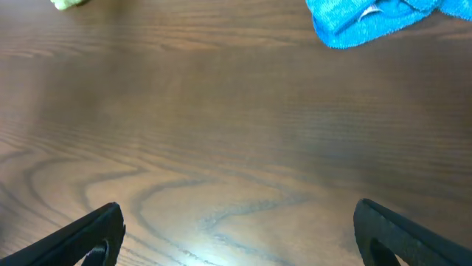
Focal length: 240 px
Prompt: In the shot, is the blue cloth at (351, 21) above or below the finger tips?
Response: Above.

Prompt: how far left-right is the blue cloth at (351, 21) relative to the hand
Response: Right by 0.127 meters.

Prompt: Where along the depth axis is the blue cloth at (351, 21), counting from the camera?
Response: 0.258 meters.

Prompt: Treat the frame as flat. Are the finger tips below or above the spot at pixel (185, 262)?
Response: Above.

